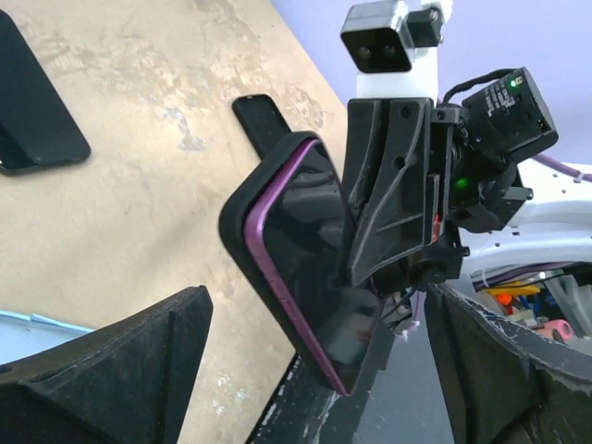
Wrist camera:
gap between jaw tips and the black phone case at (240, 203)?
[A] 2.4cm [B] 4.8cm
B
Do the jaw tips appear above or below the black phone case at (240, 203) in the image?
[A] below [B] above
A
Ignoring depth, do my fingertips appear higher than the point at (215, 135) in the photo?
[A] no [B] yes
A
